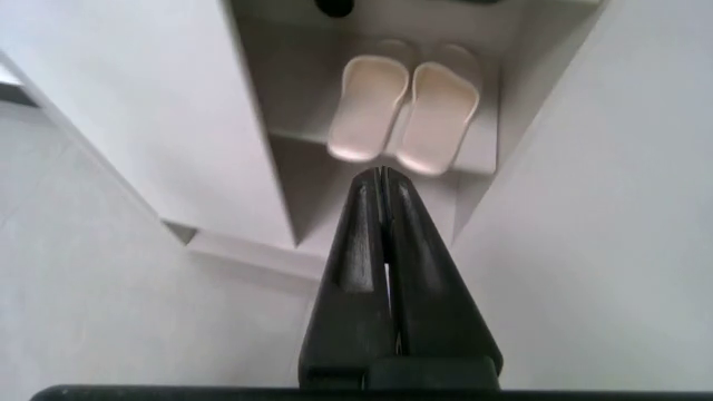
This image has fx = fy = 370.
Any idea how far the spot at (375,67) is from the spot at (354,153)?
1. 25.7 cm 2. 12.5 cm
2
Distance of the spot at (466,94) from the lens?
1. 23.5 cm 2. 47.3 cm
2
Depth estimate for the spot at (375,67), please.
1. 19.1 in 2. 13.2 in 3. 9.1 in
1
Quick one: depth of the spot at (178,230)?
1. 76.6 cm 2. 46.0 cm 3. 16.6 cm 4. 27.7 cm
1
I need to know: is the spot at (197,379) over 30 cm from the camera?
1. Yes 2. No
1
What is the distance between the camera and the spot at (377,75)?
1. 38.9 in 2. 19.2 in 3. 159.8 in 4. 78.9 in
2
